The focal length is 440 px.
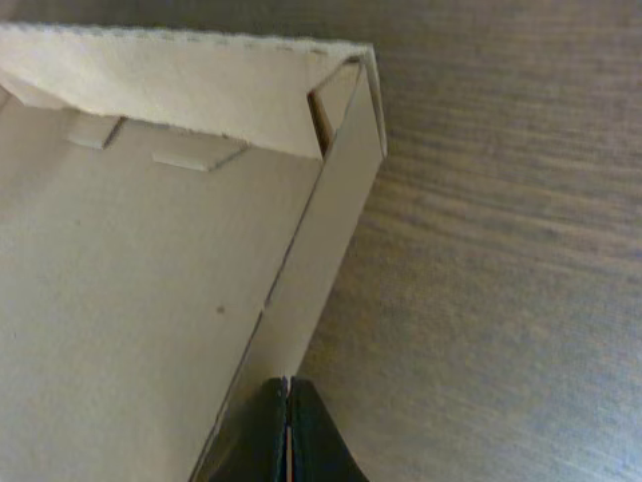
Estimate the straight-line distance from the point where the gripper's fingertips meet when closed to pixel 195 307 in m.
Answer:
0.063

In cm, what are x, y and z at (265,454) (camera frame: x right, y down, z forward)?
(-0.8, 3.1, 6.2)

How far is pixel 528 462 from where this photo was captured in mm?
157

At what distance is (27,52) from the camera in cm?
16.1

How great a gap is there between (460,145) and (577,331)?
0.247 ft

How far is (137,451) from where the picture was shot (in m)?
0.131

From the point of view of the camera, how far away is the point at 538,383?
0.512ft

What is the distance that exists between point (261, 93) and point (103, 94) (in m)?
0.077

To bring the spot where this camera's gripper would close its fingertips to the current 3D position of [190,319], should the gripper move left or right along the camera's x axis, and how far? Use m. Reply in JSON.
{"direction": "left", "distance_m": 0.037}

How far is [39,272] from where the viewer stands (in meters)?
0.158

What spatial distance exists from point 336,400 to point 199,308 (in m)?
0.076

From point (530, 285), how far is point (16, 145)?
8.60 inches

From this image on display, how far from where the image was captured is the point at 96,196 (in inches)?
6.60

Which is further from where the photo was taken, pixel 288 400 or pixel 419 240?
pixel 419 240

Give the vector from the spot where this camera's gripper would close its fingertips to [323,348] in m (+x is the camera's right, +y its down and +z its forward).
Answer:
(0.008, 0.011, 0.092)

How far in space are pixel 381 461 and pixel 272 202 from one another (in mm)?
114

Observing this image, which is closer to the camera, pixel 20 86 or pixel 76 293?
pixel 76 293

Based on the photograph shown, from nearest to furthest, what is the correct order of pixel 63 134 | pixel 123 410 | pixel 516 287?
pixel 123 410 → pixel 516 287 → pixel 63 134

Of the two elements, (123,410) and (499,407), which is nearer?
(123,410)

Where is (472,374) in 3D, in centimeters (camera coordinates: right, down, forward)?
(5.6, 4.9, 16.4)

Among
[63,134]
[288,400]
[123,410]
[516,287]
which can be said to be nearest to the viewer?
[288,400]

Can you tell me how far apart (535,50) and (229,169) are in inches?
4.56

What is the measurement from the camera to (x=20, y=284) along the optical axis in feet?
0.516

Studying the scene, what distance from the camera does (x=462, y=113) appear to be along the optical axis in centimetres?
16.3

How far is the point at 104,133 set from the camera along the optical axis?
17.7 centimetres

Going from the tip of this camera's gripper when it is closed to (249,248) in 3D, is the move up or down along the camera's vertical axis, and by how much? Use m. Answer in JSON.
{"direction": "up", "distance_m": 0.032}

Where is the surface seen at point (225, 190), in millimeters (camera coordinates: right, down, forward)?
(-36, -19, 160)
